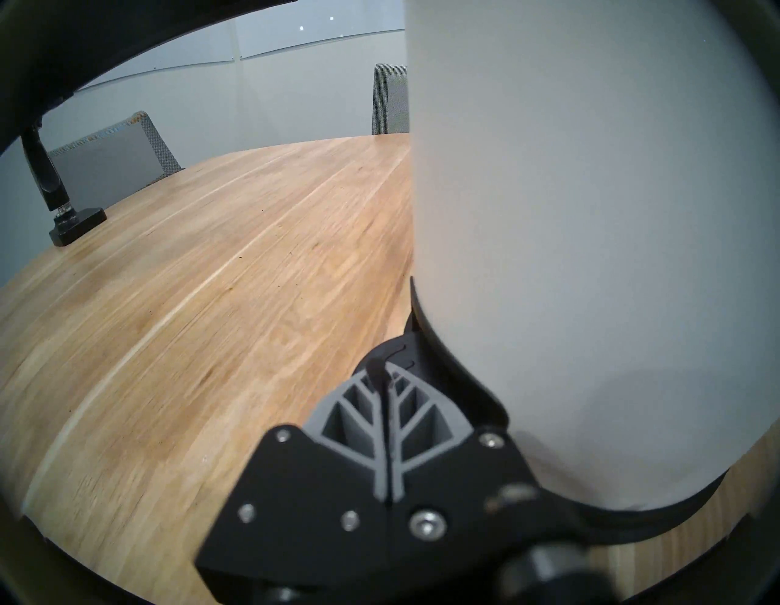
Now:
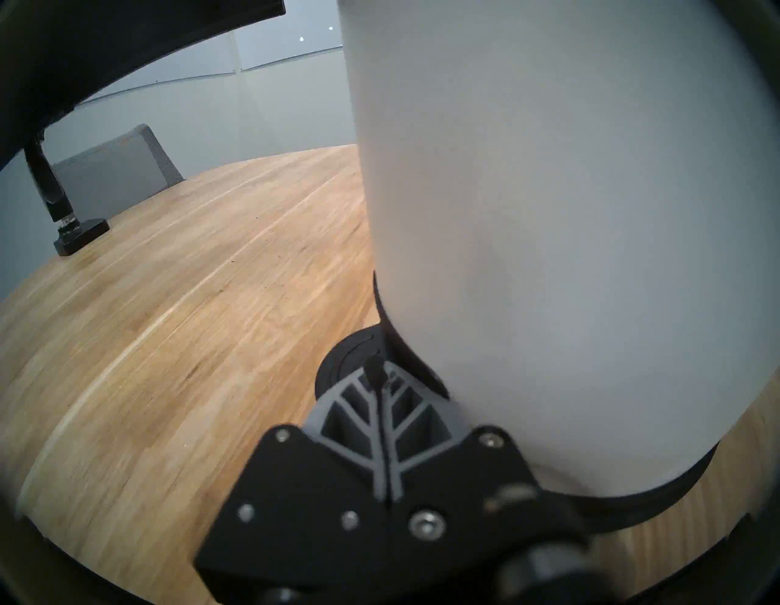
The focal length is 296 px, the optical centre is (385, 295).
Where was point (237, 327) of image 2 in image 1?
[251, 329]
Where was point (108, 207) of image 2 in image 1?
[105, 196]
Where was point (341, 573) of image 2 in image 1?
on the gripper
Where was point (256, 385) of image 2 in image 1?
[278, 394]
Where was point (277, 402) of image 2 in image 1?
[301, 412]
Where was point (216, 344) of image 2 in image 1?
[229, 347]
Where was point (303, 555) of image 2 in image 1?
on the gripper
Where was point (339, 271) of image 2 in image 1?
[356, 270]
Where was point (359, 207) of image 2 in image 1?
[370, 202]
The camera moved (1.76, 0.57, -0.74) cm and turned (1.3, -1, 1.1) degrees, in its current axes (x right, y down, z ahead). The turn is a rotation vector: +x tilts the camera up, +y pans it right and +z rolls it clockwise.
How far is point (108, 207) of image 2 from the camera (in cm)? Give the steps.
Same point in image 1: (105, 196)
Lens distortion: too large to triangulate
Depth ≈ 79.3 cm
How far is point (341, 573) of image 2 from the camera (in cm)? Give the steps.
Same point in image 1: it moves with the camera, so can't triangulate
Depth ≈ 4.1 cm
